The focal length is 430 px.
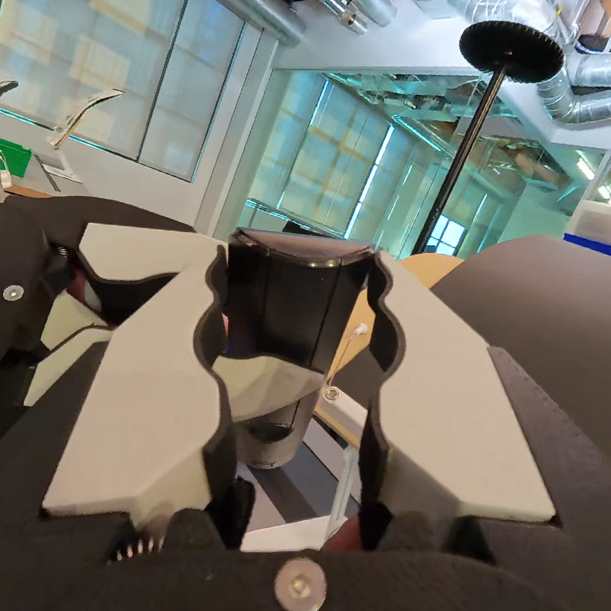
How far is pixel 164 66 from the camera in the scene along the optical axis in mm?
4598

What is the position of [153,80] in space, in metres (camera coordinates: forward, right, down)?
(4.595, -1.676, -2.510)

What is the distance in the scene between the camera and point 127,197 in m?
4.82

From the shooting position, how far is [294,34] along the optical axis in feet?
14.76

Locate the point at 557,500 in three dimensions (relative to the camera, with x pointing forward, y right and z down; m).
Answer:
(0.065, 0.037, 0.029)

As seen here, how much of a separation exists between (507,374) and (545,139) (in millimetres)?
4489

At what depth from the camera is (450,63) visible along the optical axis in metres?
3.19

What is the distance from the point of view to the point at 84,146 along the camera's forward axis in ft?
14.36

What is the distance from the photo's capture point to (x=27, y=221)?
0.15 meters

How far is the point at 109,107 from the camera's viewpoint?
4.45 metres

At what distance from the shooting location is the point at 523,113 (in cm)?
343.9

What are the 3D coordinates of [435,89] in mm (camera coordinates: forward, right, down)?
(4478, 1378, -2315)

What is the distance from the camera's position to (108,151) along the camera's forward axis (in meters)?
4.62

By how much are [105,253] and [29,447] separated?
98 millimetres
